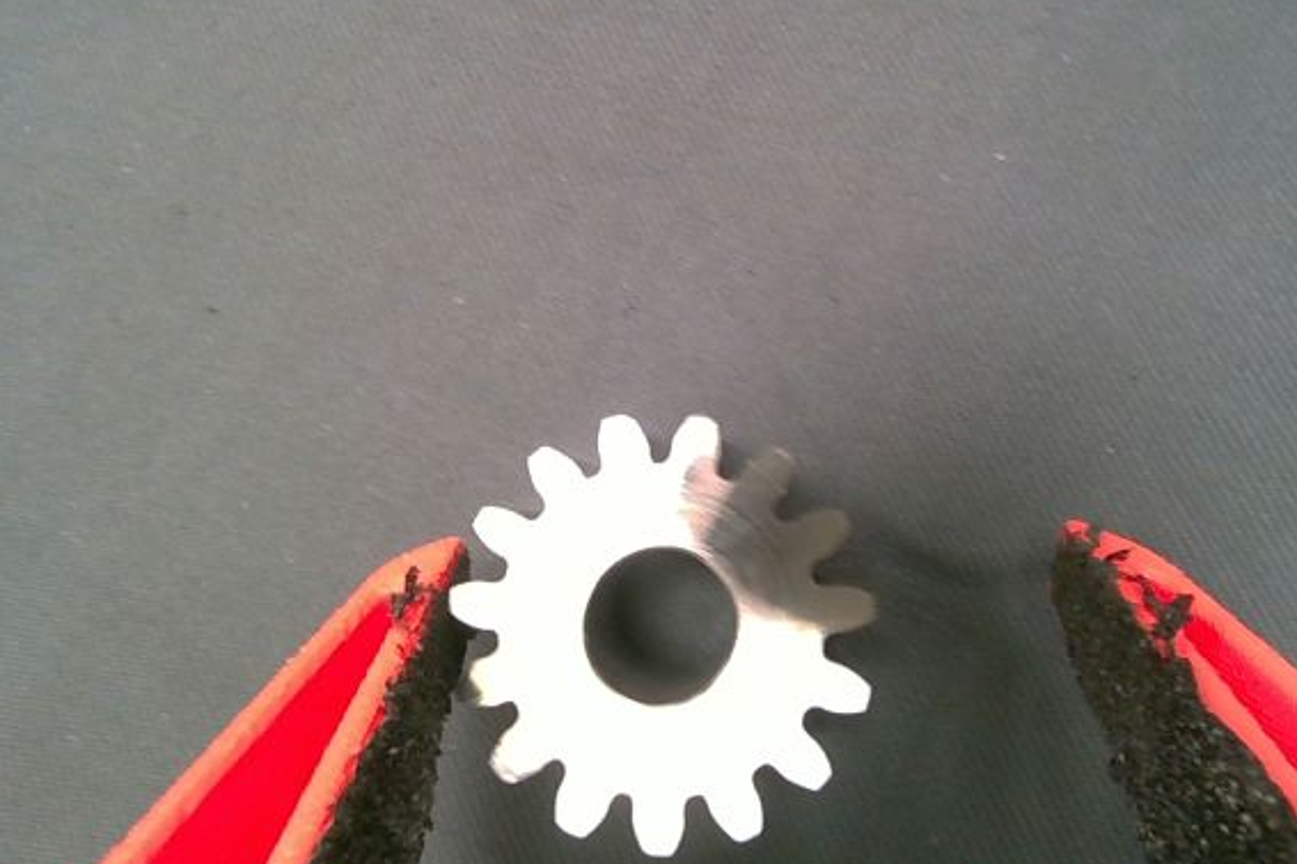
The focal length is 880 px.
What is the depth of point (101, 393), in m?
0.119
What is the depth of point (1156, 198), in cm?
11.6
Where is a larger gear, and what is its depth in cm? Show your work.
Position in the image: (702, 745)
Opposite edges: (616, 418), (717, 823)
Apparent size = √((717 − 616)² + (823 − 418)²) = 417 px
Actual size ≈ 4.0 cm
Depth = focal length × actual size ÷ apparent size = 880 × 4.0 ÷ 417 = 8.4 cm
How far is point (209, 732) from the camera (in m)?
0.109
